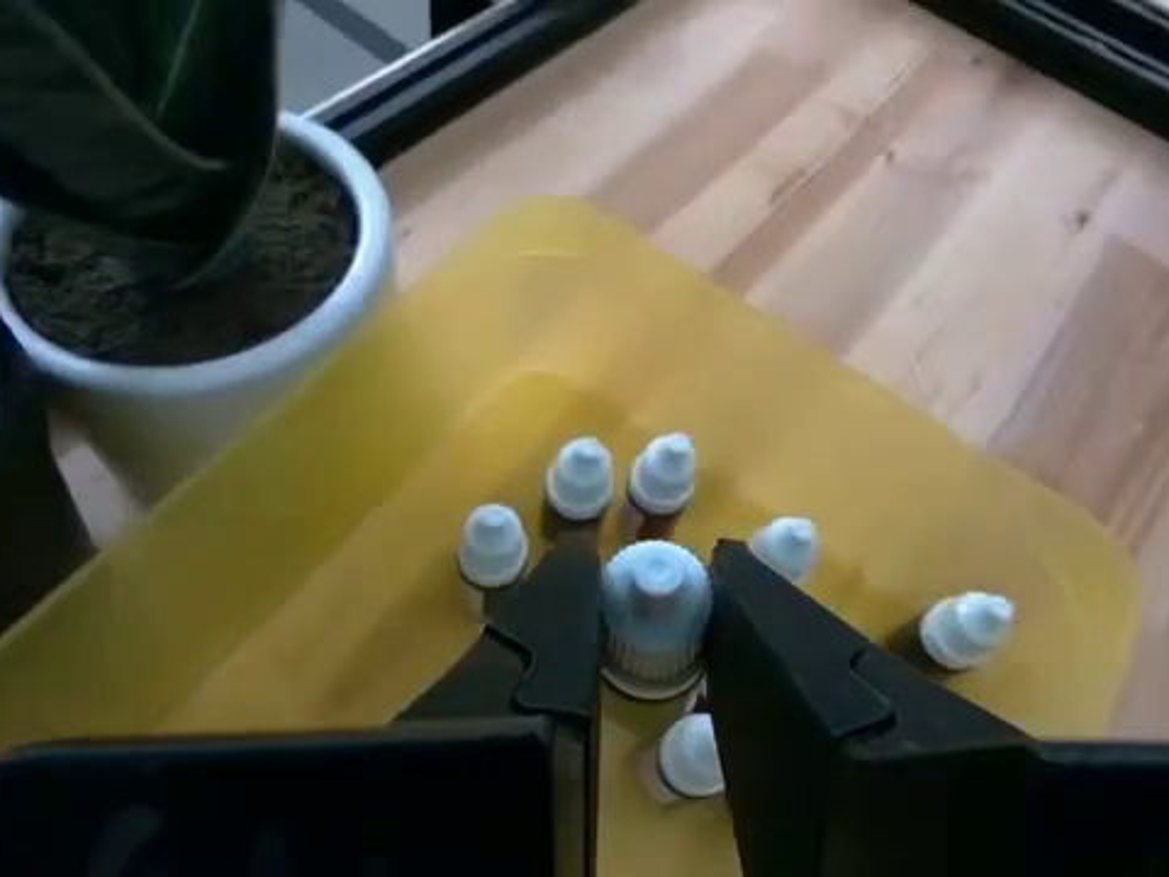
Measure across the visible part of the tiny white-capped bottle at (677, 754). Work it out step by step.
Actual span ≈ 1.8 cm
Opposite edges: (672, 725), (686, 799)
Span in the image = √((686 - 672)² + (799 - 725)²) = 75 px
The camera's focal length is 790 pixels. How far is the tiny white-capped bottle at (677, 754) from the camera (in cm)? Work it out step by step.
Depth = focal length · actual span / span in the image = 790 · 1.8 / 75 = 19.0 cm
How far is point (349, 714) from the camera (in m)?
0.210
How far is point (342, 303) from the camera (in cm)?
18.4
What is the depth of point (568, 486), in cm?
20.8
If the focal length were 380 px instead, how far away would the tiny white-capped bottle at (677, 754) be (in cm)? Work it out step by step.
Depth = focal length · actual span / span in the image = 380 · 1.8 / 75 = 9.1 cm
